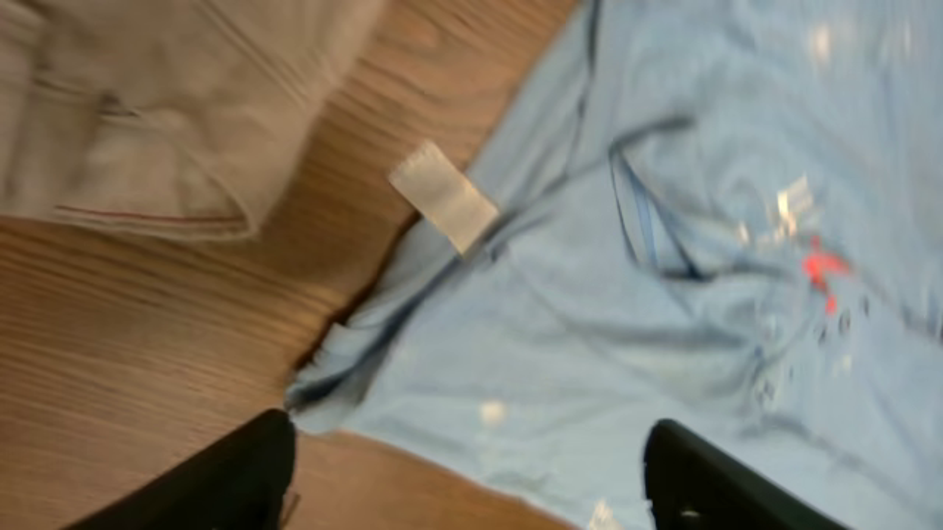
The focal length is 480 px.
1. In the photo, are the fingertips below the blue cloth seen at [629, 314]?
yes
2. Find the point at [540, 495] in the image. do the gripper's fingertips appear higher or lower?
higher
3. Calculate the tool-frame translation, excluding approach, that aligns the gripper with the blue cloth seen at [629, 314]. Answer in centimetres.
right: 8.7 and down: 6.7
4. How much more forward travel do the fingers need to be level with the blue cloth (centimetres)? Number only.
15.3
